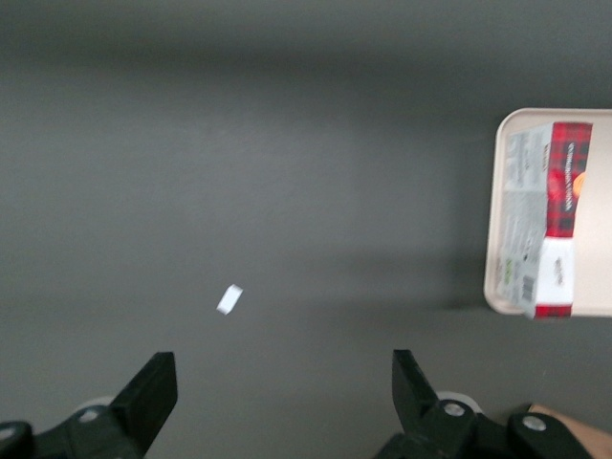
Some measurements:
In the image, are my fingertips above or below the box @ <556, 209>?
below
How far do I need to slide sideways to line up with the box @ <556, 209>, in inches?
10.6 inches to the right
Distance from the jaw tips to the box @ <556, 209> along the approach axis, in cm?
22.7 centimeters
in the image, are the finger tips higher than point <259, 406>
yes
